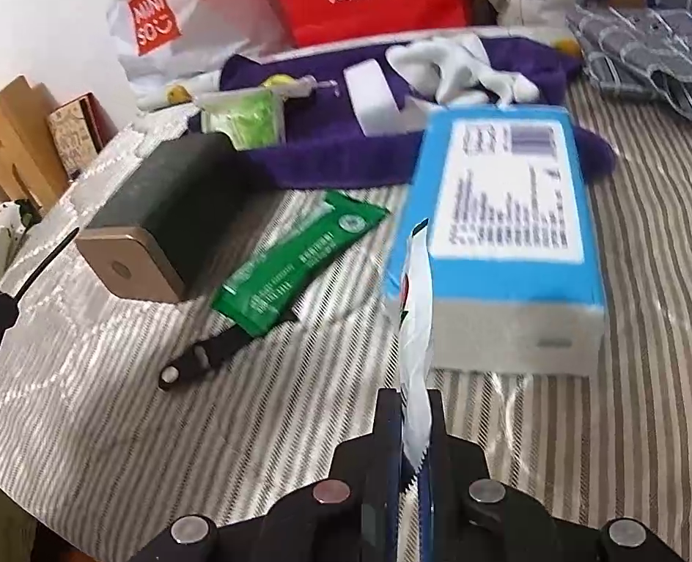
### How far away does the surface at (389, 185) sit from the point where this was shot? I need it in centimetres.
32.3

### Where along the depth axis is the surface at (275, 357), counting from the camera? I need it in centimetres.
24.9

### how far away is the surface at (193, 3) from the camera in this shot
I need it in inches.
18.6

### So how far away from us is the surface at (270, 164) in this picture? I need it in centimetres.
34.0

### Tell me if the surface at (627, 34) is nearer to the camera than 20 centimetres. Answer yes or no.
no

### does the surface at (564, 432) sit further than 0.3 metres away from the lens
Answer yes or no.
no

